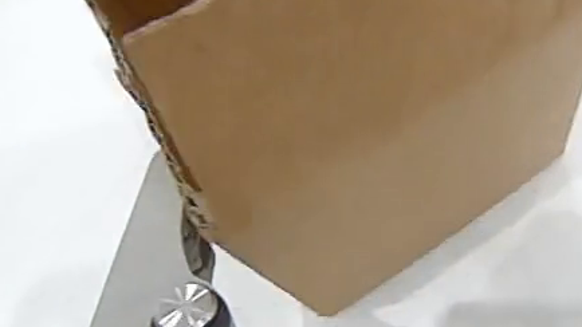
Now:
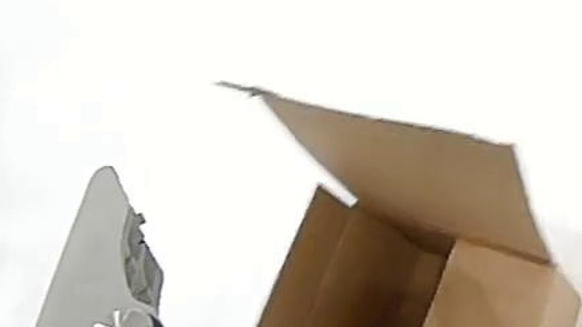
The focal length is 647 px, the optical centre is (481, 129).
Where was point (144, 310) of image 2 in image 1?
on the gripper
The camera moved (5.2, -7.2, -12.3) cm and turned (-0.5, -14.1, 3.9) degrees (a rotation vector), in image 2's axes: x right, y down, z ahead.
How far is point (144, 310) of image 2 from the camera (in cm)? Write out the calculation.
Same point in image 1: it moves with the camera, so can't triangulate
Depth ≈ 8.9 cm
